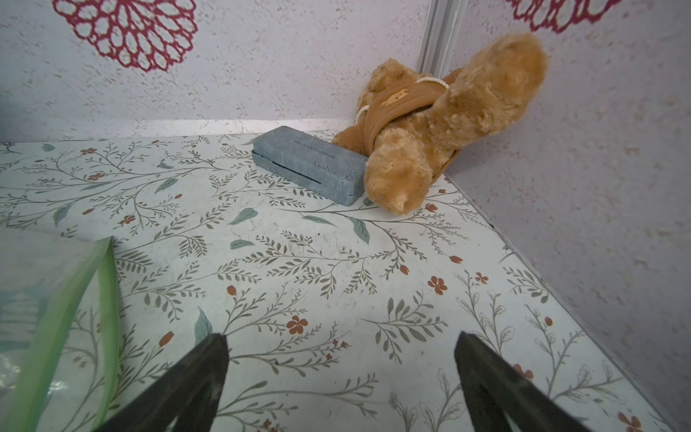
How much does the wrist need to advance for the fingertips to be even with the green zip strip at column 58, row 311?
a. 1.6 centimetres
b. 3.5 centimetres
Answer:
b. 3.5 centimetres
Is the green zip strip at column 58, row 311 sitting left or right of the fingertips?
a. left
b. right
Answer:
a. left
